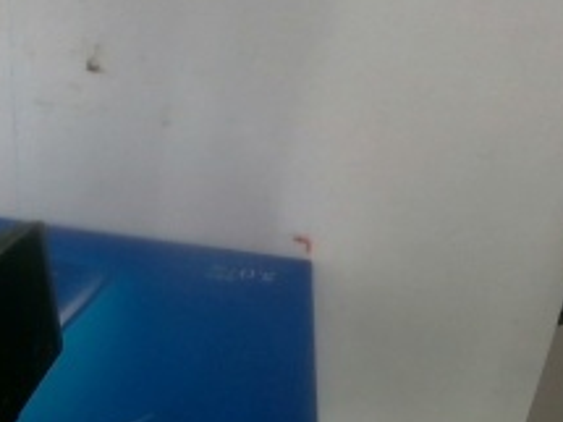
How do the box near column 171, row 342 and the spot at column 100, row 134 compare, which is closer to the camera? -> The box near column 171, row 342, by the look of it.
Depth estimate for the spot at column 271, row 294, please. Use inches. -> Looks like 10.2 in.
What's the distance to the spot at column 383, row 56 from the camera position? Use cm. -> It's 27.1 cm away.
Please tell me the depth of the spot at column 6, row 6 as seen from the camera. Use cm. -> 26.7 cm.
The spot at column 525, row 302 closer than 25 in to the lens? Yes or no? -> yes
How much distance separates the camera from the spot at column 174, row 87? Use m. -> Roughly 0.278 m from the viewpoint.
